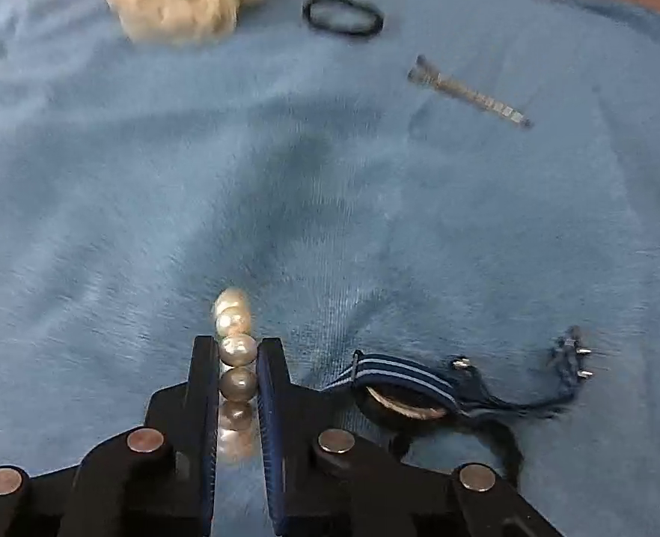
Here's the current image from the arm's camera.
Input: Who is nearer to the camera, the point at <120, 272> or the point at <390, 156>?
Output: The closer one is the point at <120, 272>.
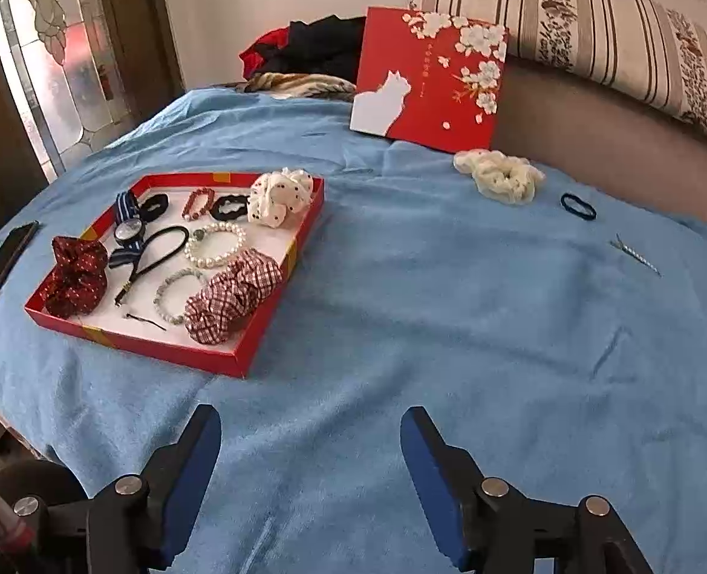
Input: Who is nearer to the camera, the point at <283, 337> or the point at <233, 153>?
Output: The closer one is the point at <283, 337>.
